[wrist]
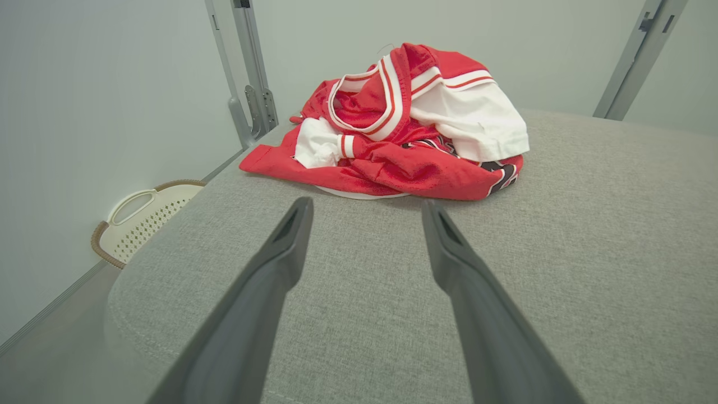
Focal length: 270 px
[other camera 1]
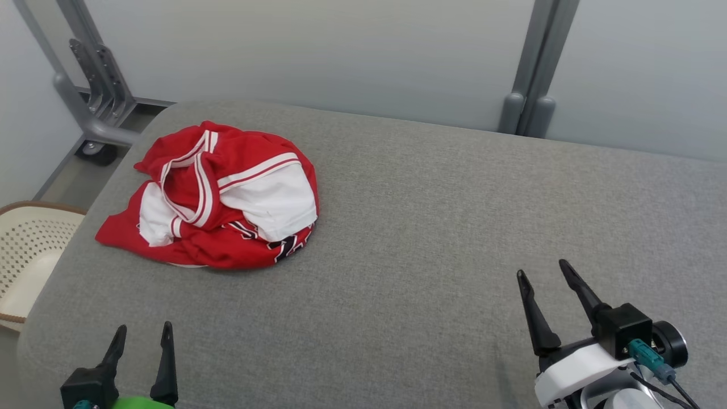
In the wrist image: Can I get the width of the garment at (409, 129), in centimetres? Around 14.4 cm.
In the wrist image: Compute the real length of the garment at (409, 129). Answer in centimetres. Around 29.8 cm.
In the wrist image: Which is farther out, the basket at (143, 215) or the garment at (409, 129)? The basket.
